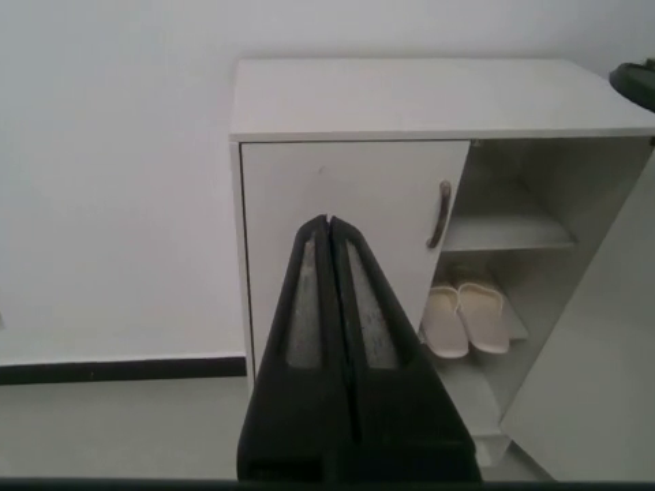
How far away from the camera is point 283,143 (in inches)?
15.63

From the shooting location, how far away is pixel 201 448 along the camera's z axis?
0.848 metres

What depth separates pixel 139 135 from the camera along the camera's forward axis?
0.627m

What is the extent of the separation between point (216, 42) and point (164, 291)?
44.6 centimetres

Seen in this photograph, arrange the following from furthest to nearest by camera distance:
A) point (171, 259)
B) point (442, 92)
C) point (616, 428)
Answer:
point (171, 259) → point (616, 428) → point (442, 92)

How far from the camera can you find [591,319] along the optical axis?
1.972ft

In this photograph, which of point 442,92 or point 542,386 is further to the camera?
point 542,386

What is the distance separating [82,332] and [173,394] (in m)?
0.227

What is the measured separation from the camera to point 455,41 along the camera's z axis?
624 millimetres

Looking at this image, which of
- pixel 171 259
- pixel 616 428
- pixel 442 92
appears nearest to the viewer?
pixel 442 92

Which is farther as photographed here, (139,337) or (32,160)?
(139,337)

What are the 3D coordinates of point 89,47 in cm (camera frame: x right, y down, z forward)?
(-30.6, -25.5, 55.1)

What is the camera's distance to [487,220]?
0.655 m

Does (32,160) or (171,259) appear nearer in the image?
(32,160)

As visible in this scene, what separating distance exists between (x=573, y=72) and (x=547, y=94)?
0.129m

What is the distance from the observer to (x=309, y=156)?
409mm

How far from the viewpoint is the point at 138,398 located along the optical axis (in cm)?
90.2

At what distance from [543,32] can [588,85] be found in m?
0.129

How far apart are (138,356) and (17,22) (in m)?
0.632

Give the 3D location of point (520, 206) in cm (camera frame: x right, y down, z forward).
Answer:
(28.3, -5.7, 68.9)

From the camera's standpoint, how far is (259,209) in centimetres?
43.3

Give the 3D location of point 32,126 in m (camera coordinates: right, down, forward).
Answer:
(-0.414, -0.168, 0.595)

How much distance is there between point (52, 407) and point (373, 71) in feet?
2.904
